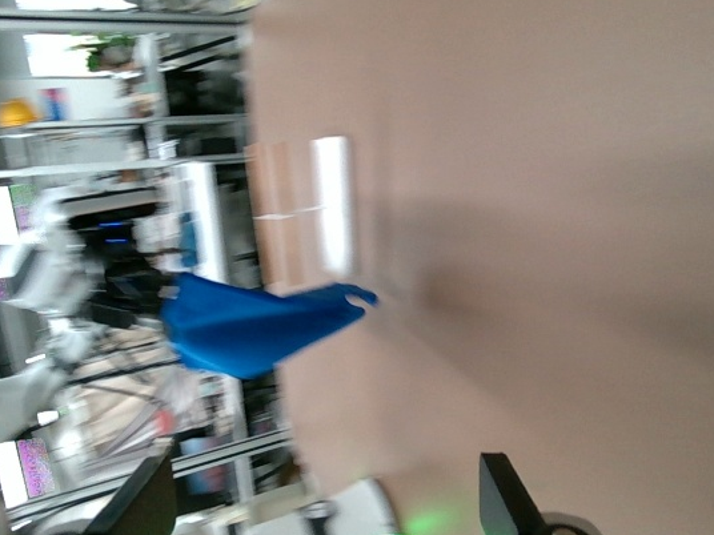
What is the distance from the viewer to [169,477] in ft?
0.48

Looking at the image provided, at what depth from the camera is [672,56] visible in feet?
1.12

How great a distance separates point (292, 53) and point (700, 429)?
0.95 meters

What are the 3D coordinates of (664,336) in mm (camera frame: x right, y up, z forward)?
(227, -51, 377)

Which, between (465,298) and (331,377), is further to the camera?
(331,377)

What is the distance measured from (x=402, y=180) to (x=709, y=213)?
0.41 m

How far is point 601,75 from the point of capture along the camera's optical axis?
1.290 ft

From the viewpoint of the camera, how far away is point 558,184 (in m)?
0.45

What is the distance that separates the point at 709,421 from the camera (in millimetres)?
353

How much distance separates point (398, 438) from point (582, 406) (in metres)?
0.42

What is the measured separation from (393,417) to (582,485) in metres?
0.40

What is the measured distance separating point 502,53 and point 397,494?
0.70 metres

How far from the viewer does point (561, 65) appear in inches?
16.88

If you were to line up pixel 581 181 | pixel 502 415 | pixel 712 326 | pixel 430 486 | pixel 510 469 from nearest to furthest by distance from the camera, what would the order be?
1. pixel 510 469
2. pixel 712 326
3. pixel 581 181
4. pixel 502 415
5. pixel 430 486

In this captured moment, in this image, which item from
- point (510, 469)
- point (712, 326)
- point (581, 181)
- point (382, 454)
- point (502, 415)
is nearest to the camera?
point (510, 469)

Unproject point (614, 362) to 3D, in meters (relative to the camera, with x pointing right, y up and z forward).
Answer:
(0.213, -0.079, 0.423)

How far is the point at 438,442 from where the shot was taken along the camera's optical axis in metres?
0.72

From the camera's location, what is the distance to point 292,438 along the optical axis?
1494mm

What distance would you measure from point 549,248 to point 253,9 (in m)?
1.07

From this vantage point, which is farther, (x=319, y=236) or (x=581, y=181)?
(x=319, y=236)

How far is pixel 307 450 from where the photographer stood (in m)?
1.37

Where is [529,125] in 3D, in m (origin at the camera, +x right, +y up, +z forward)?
(0.158, 0.130, 0.472)

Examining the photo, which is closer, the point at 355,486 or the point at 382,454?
the point at 382,454
